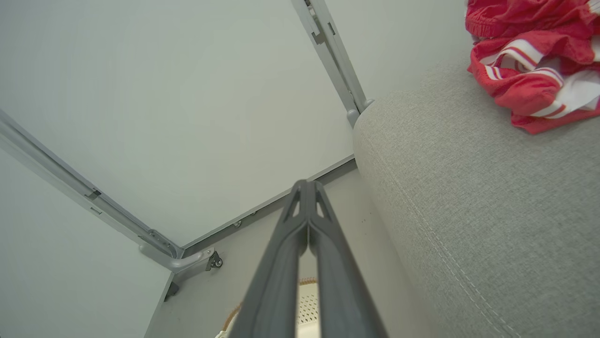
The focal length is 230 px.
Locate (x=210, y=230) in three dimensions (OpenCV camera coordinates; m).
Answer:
(-0.385, 0.269, 1.011)

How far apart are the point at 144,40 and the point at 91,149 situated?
0.44 metres

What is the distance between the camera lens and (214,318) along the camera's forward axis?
74.7 cm

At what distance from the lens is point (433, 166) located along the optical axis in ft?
0.89

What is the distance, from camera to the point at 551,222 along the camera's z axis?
0.16 metres

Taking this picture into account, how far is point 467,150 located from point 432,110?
0.10 m

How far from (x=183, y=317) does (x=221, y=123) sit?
2.364 feet

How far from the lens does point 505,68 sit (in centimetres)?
24.8

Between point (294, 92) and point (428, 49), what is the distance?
1.400 ft

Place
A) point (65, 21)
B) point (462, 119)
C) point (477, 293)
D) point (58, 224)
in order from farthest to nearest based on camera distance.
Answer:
point (58, 224) > point (65, 21) > point (462, 119) > point (477, 293)

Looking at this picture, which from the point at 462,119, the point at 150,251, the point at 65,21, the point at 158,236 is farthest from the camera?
the point at 158,236

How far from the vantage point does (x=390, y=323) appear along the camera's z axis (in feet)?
1.56

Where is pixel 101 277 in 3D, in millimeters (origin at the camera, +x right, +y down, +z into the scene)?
(-621, 341, 704)

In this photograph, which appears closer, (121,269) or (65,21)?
(65,21)

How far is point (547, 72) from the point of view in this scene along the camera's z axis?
0.20 meters

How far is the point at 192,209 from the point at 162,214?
5.09 inches

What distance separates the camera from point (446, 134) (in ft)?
0.94

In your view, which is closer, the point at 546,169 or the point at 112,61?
the point at 546,169

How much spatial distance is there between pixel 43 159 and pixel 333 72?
3.319 feet

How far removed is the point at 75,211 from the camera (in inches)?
28.49

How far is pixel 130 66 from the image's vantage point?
2.183ft

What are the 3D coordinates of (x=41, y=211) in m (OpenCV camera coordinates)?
(-0.755, 0.124, 0.644)
